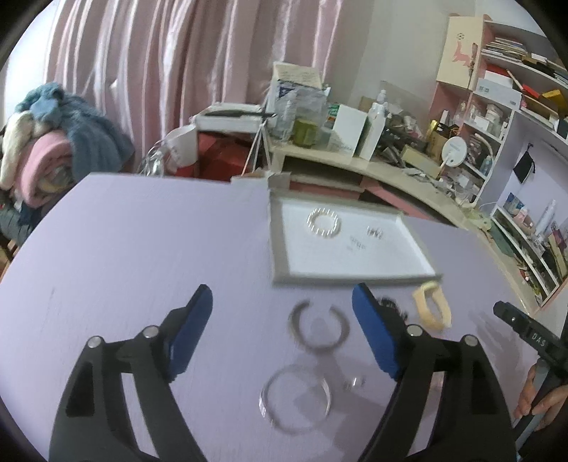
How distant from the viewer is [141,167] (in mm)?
728

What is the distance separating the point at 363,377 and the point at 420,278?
190 mm

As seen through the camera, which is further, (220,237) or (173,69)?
(173,69)

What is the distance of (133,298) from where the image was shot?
204mm

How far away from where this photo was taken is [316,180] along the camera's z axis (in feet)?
2.536

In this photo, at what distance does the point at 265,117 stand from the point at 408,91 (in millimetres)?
903

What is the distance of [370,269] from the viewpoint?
1.047ft

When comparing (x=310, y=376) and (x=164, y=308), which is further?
(x=164, y=308)

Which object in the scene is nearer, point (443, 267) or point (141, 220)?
point (141, 220)

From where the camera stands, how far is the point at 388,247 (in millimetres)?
371

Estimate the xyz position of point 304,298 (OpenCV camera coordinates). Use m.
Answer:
(0.026, 0.081, 0.260)

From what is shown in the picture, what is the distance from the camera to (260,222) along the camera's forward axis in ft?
1.169

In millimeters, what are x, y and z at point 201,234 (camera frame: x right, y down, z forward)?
(-121, 4, 309)

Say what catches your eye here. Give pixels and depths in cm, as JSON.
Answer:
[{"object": "stiff metal cuff", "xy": [318, 329], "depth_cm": 23.0}]

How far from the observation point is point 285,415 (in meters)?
0.150

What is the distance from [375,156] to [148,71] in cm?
112.5

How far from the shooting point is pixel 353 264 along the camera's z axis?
1.054 feet

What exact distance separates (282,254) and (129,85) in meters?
1.081
